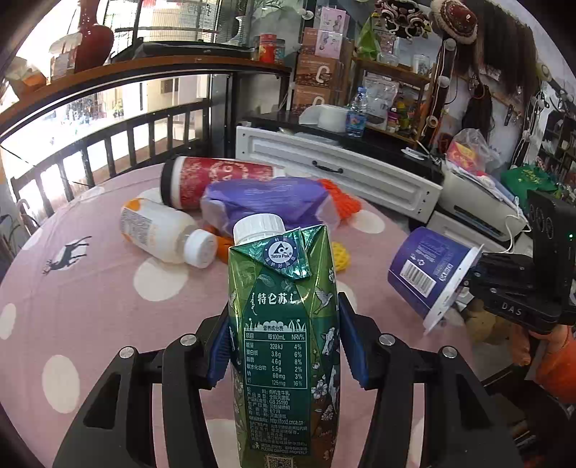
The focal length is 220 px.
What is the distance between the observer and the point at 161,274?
0.747 feet

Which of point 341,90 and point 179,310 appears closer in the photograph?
point 179,310

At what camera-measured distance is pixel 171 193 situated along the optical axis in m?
0.269

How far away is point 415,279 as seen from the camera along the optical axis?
0.149m

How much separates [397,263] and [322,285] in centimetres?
10.7

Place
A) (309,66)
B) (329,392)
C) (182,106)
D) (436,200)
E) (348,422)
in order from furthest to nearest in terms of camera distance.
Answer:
(182,106), (309,66), (436,200), (348,422), (329,392)

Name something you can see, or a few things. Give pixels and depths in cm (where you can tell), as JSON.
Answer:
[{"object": "white bottle", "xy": [166, 234], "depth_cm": 20.6}, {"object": "green milk carton", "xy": [284, 324], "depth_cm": 8.2}, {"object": "pink spotted cloth", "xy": [90, 288]}, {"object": "purple bag", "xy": [270, 202], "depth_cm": 24.1}, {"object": "red paper cup", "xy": [196, 180], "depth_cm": 27.4}]

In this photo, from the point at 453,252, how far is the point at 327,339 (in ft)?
0.407

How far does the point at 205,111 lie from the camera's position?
47.32 inches

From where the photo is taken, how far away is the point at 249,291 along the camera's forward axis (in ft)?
0.300

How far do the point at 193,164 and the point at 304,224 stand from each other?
0.176m

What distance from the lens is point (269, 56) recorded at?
2.426 ft

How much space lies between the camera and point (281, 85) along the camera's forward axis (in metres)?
0.956

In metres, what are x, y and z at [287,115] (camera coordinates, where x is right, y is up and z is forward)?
(-0.008, 0.578, 0.896)

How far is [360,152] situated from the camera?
2.320ft

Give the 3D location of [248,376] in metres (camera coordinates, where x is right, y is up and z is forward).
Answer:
(-0.017, -0.054, 0.077)

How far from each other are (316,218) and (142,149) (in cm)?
123.8

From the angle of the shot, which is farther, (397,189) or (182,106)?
(182,106)
